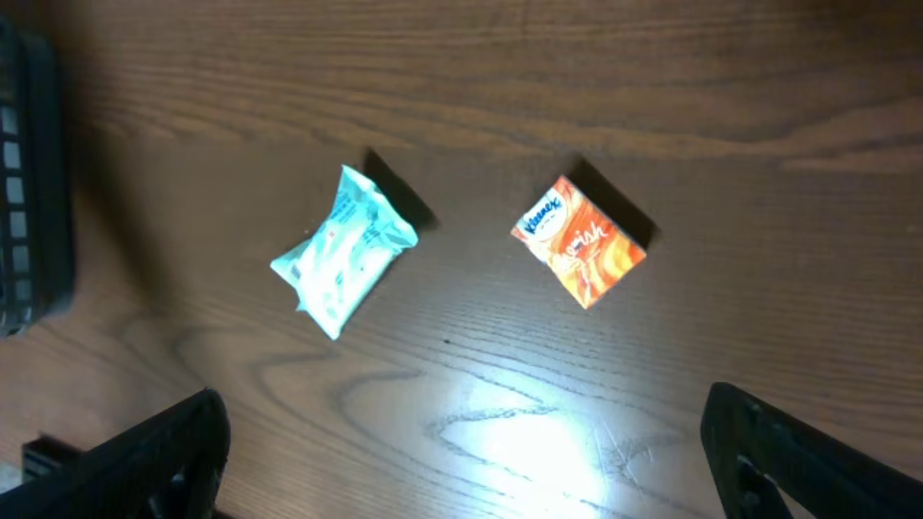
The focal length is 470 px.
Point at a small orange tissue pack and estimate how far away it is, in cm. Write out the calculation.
Position in the image: (574, 238)
Edges: (538, 203), (617, 282)
Apparent size = √((617 − 538)² + (282 − 203)²) = 112 px
Actual size ≈ 6.9 cm
Distance = focal length × actual size ÷ apparent size = 470 × 6.9 ÷ 112 = 29.0 cm
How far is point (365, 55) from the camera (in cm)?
37.8
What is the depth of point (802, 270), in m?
0.278
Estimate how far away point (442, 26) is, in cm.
35.3
